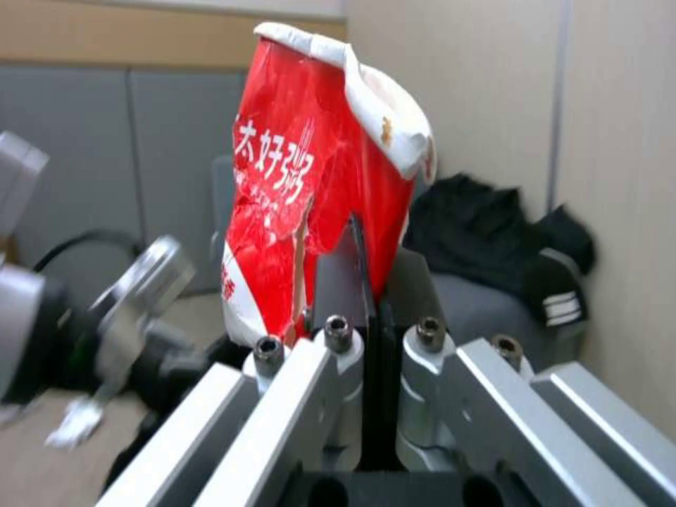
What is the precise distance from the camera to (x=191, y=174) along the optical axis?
5.732 feet

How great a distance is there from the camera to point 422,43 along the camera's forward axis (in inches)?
52.30

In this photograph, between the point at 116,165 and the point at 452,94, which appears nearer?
the point at 452,94

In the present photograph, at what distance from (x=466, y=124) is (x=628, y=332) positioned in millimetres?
639

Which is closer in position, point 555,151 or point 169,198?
point 555,151

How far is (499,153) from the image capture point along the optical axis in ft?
3.40

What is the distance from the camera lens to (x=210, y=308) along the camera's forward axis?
66.79 inches

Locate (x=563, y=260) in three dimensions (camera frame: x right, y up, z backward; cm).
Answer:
(52.2, -0.6, -79.8)

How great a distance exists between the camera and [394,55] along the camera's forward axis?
59.51 inches

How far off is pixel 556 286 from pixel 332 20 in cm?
156.6

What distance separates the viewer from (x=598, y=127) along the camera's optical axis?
2.568 ft

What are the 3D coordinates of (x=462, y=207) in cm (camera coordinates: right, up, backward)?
(35.5, 10.7, -99.8)

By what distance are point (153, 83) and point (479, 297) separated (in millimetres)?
1567

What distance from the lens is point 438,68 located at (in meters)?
1.26

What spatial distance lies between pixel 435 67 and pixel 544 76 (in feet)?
1.50

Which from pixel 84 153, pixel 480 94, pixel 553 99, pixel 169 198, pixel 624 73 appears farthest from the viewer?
pixel 169 198

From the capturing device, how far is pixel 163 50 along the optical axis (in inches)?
60.97

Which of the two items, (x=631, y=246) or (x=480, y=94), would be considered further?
(x=480, y=94)

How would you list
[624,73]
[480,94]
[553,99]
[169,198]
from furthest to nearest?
[169,198] > [480,94] > [553,99] > [624,73]

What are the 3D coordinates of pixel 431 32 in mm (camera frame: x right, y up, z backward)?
(342, 629, -1278)

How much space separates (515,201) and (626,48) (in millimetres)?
336

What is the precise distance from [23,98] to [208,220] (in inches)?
31.86

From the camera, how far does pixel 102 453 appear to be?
34.19 inches
